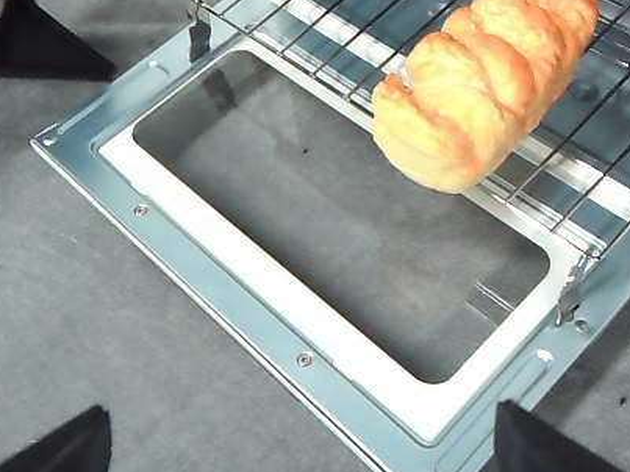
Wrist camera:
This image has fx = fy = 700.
gripper-frame offset to the dark wedge at [41, 33]? -> left: 0.152 m / up: 0.044 m / forward: 0.330 m
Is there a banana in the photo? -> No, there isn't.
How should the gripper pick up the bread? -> Grip it gently across its narrower width and lift it straight up so it doesn't get squashed.
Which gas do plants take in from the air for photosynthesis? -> Carbon dioxide.
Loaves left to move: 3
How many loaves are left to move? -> There are 3 loaves left to move.
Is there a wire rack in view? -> Yes, a metal wire rack is in view.
